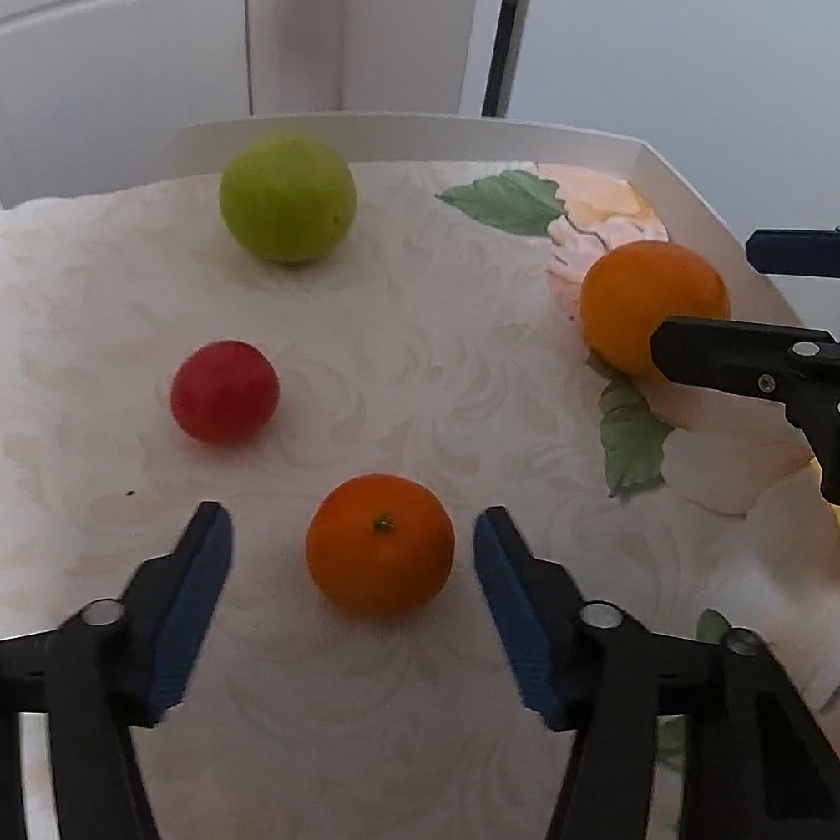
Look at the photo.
Q1. Does the red fruit near (x=225, y=390) stretch wider than 7 centimeters?
A1. no

Q2. At what distance from the camera does the green apple near (x=285, y=194) appear?
A2. 17.7 centimeters

Q3. Judging by the image, how wide do you think the tangerine near (x=379, y=537) is?
A3. 3.5 centimeters

Q4. How far are the tangerine near (x=379, y=537) and the red fruit near (x=225, y=390) from each other?
A4. 6.1 centimeters

